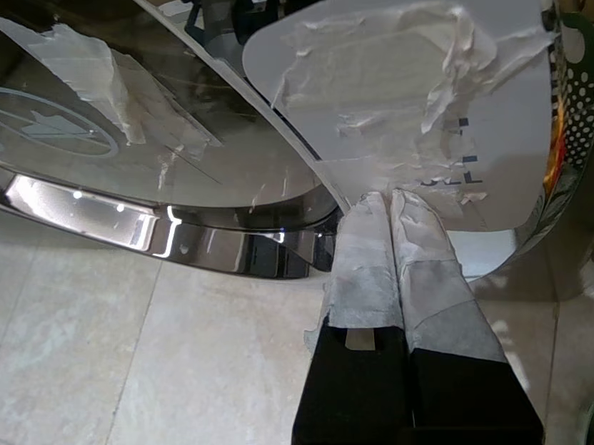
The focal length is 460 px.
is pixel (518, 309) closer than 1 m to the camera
Yes
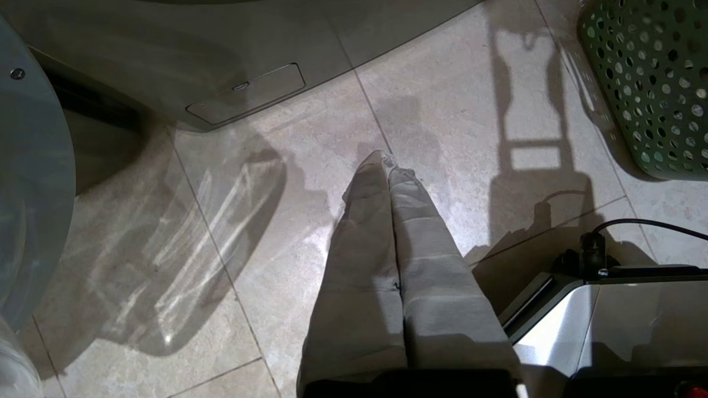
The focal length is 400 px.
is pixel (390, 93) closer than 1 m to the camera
Yes
